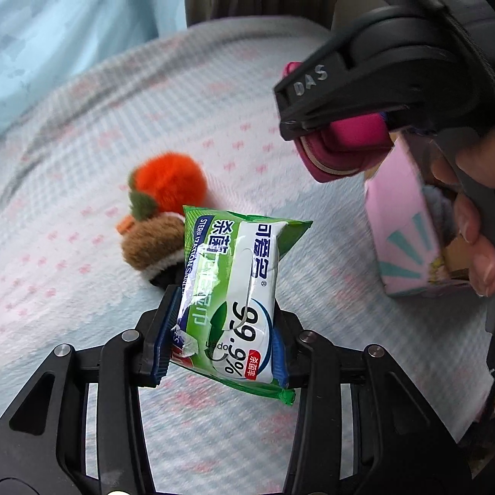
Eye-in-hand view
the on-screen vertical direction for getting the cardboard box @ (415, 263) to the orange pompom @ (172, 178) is up
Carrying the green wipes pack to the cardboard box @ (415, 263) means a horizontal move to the right in the frame.
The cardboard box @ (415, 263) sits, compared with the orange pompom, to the right in the photo.
